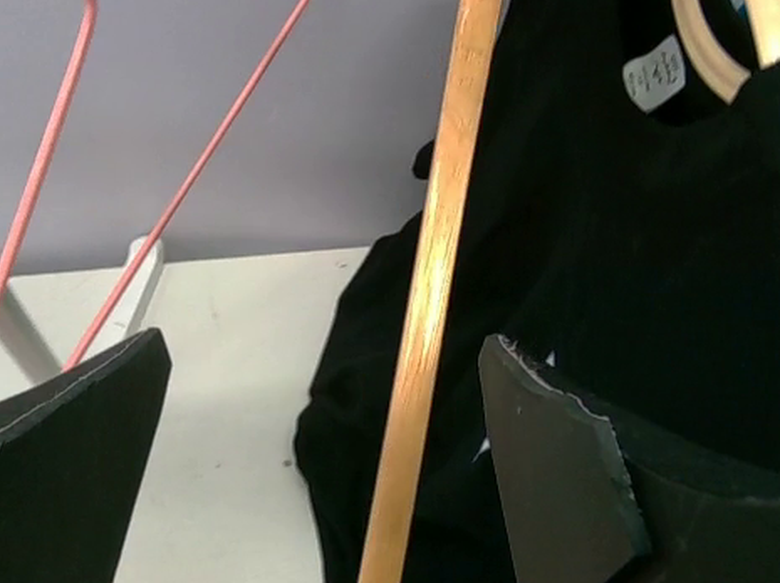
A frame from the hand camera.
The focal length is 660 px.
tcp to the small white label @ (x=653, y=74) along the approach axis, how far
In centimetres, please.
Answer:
~14.0 centimetres
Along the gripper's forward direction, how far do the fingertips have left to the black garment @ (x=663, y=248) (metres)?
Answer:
~0.057 metres
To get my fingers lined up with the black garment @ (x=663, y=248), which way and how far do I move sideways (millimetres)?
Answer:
105 millimetres right
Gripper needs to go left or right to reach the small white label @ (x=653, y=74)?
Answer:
right
